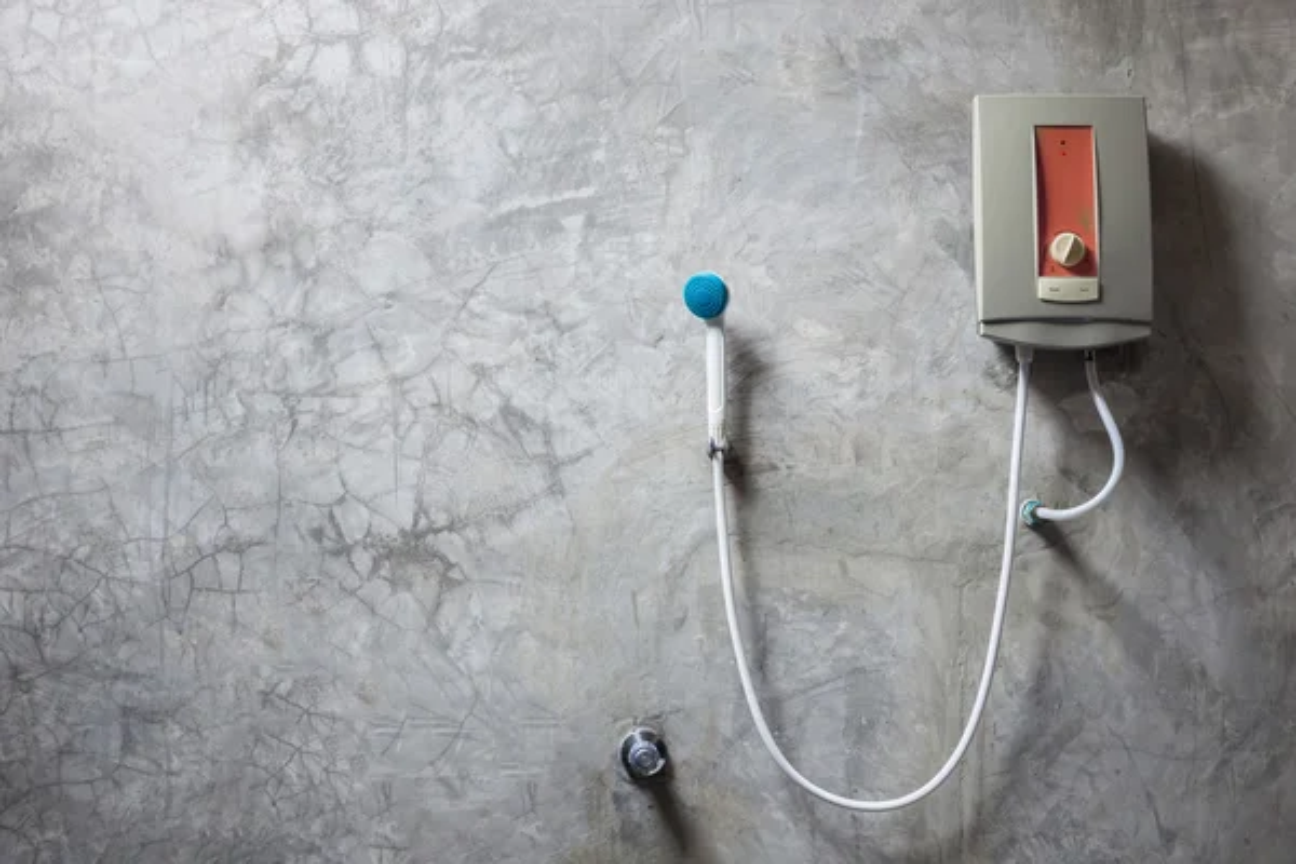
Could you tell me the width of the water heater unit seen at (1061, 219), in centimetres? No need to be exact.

approximately 23 cm

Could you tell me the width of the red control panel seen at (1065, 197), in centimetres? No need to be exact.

approximately 8 cm

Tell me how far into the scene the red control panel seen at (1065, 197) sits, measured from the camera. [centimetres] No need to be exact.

approximately 206 cm

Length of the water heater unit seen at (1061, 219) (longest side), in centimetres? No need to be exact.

approximately 33 cm

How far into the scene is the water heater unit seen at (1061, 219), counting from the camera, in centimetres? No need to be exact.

approximately 206 cm

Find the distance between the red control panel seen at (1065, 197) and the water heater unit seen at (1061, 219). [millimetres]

approximately 30 mm

